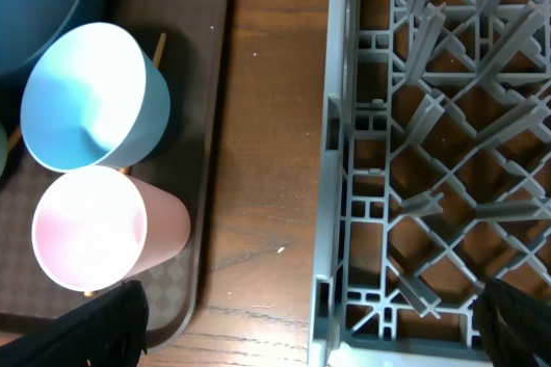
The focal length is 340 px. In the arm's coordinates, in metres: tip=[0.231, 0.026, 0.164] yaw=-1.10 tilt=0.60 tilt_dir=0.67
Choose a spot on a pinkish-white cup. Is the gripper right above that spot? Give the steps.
Pinkish-white cup: pixel (109, 223)
Spot straight below the gripper: (326, 278)
Error right in the image ≈ -0.169 m
Error up in the image ≈ 0.029 m
Image right, in the arm's axes = (cos(yaw), sin(yaw)) = (cos(-1.10), sin(-1.10)) = (0.454, -0.891)
Image up, in the arm's axes = (-sin(yaw), cos(yaw)) = (0.891, 0.454)
Move = error right × image right + error up × image up = -0.169 × (0.454, -0.891) + 0.029 × (0.891, 0.454) = (-0.051, 0.164) m
New position = tip + move = (0.231, 0.026) + (-0.051, 0.164) = (0.180, 0.190) m
Length of the move = √((-0.051)² + 0.164²) = 0.172 m
Lined up (within 0.02 m)? 0.172 ≥ 0.02, so no
